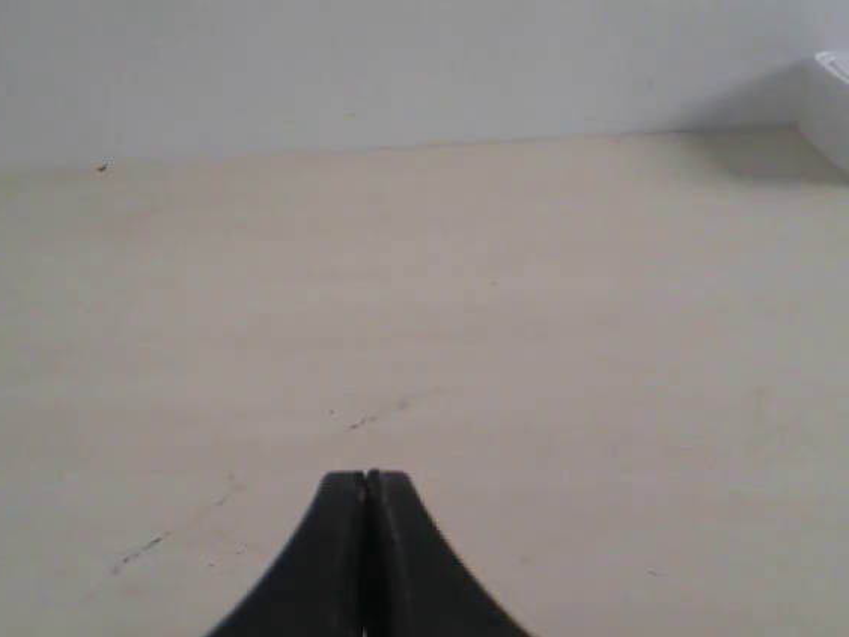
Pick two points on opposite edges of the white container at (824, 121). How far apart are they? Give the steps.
Physical span ~ 7.9 cm
Edge pixels: (824, 53), (824, 152)
Apparent span = 152 - 53 = 99 px
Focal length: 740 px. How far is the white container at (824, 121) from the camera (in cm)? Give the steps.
Distance from the camera = focal length * physical span / apparent span = 740 * 7.9 / 99 = 59.1 cm
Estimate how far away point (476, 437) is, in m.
0.368
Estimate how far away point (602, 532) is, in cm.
31.7
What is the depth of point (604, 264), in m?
0.492
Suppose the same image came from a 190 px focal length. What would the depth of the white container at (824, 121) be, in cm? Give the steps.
Distance from the camera = focal length * physical span / apparent span = 190 * 7.9 / 99 = 15.2 cm
